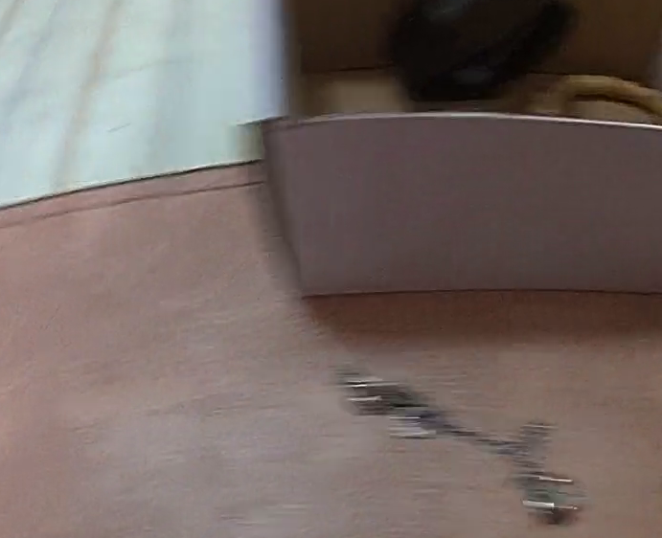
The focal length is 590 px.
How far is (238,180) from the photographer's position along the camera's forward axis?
217mm

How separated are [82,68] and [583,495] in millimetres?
288

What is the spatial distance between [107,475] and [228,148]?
13.3 centimetres

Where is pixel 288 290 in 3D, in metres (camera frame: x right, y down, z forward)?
(-0.013, 0.007, 0.188)

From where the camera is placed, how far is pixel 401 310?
182 mm

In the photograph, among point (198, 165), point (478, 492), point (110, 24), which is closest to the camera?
point (478, 492)

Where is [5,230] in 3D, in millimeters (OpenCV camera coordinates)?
(-129, -22, 213)

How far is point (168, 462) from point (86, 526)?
3.0 cm

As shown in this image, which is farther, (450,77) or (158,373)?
(450,77)

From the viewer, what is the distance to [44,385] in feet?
0.560

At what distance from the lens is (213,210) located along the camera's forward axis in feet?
0.685

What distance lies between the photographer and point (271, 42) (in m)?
0.148

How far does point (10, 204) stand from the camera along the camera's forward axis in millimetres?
221

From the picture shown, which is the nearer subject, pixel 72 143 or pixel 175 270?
pixel 175 270

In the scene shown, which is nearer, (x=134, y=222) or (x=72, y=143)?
(x=134, y=222)

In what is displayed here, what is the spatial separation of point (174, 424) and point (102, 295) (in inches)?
2.24

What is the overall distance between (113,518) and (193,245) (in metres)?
0.096

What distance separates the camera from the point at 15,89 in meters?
0.274

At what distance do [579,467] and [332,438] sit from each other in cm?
7.2

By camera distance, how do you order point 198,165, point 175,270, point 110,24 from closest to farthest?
point 175,270
point 198,165
point 110,24

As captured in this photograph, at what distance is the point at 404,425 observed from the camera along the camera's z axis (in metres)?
0.160

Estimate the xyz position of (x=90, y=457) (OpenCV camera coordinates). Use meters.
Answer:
(-0.071, 0.054, 0.156)

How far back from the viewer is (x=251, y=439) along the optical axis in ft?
0.519
